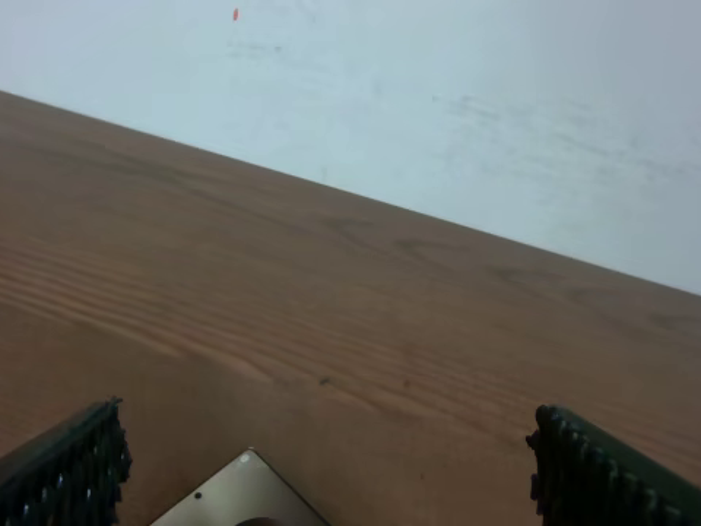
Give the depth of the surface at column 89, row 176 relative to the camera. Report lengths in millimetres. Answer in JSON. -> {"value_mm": 471}
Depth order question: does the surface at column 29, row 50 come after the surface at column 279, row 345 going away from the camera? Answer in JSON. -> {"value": true}
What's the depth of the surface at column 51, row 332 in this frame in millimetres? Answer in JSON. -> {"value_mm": 298}
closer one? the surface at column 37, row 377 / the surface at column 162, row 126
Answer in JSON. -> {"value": "surface at column 37, row 377"}
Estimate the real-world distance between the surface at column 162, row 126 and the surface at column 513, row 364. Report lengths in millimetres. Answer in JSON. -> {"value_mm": 496}
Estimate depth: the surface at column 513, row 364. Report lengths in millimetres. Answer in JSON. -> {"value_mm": 408}
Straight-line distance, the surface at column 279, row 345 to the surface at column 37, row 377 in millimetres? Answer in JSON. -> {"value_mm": 151}
